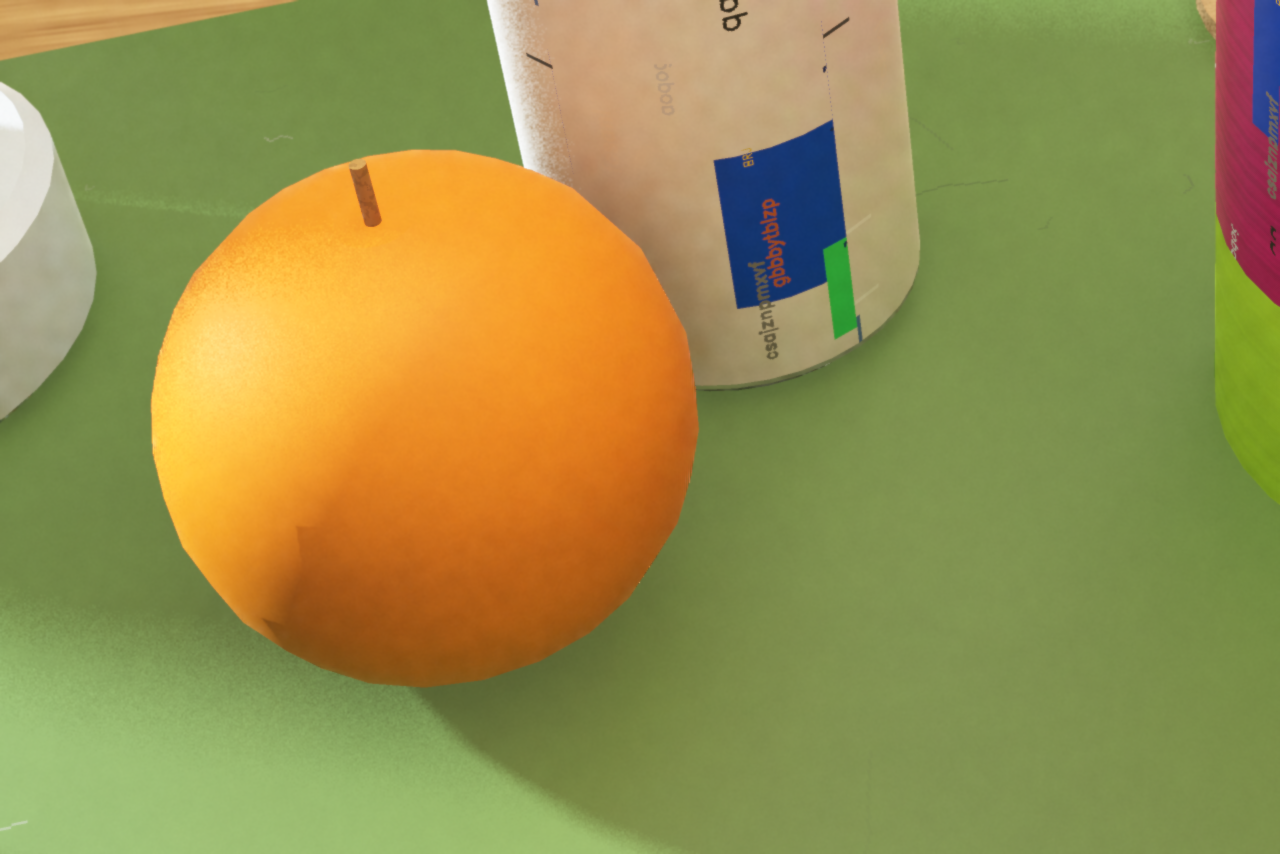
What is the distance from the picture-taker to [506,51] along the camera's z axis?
1.341ft

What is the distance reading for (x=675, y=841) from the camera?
367 millimetres

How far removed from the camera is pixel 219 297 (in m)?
0.36

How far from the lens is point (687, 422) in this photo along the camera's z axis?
375 mm

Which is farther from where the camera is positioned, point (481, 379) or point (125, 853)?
point (125, 853)

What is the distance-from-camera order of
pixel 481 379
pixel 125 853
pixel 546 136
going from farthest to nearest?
1. pixel 546 136
2. pixel 125 853
3. pixel 481 379

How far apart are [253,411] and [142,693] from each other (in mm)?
74

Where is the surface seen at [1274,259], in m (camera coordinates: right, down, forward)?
(0.092, -0.024, 0.368)

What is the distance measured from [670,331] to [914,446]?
6.5 centimetres

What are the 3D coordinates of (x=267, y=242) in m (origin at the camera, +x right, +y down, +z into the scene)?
(-0.053, -0.026, 0.364)

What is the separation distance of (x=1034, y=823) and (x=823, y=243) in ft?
0.35

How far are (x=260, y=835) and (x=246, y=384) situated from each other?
72 mm

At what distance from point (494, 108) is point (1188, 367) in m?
0.16

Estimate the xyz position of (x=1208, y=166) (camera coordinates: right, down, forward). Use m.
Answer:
(0.104, -0.047, 0.463)

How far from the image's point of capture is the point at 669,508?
0.37 meters

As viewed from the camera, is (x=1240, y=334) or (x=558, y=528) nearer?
(x=558, y=528)

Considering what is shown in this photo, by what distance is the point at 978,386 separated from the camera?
1.407 ft

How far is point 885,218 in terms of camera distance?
425mm

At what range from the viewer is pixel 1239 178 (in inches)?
14.58

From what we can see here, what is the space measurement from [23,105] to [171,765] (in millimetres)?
146

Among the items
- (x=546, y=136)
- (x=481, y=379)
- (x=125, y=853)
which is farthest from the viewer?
(x=546, y=136)

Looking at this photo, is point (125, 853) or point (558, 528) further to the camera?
point (125, 853)

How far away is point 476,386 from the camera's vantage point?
34.7 cm
